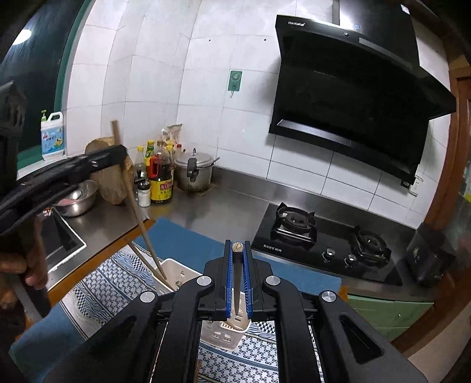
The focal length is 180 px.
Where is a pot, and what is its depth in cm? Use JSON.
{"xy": [193, 168], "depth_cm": 81.6}
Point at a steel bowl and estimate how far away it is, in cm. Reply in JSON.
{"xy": [81, 200], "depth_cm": 55.8}
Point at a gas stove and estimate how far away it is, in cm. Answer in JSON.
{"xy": [296, 236], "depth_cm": 72.9}
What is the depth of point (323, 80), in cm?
64.5
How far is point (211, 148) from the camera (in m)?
1.072
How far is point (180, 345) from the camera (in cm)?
4.2
